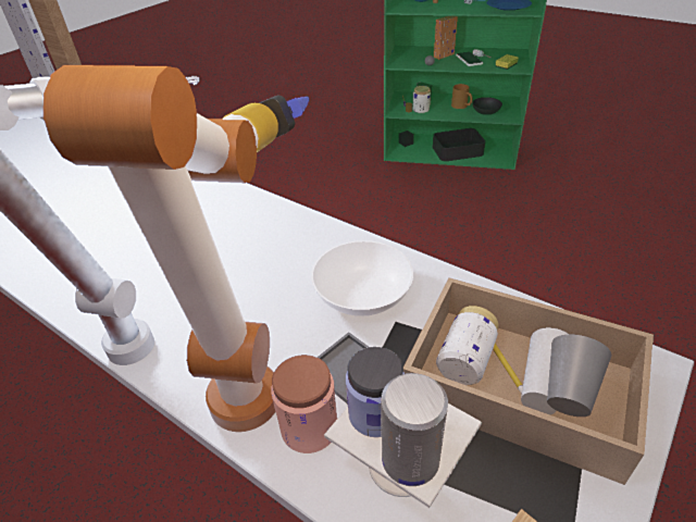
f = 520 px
closer to camera (the jar located at (370, 387) vs the spot at (345, 356)): the jar located at (370, 387)
less depth (the cup located at (576, 373) vs the spot at (170, 398)): the cup located at (576, 373)
estimated depth of the spot at (285, 224): 110.0 cm
